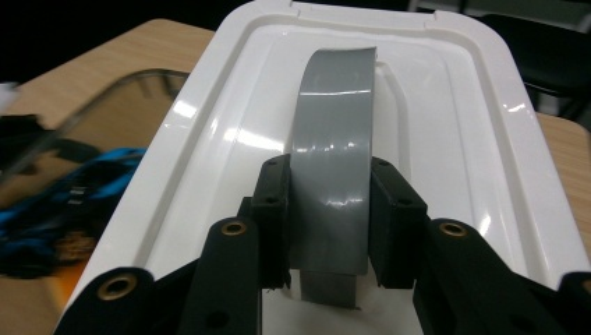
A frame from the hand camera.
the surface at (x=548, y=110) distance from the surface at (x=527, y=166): 1.64 m
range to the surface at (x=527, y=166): 0.14 m
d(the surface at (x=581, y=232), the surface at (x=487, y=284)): 0.35 m
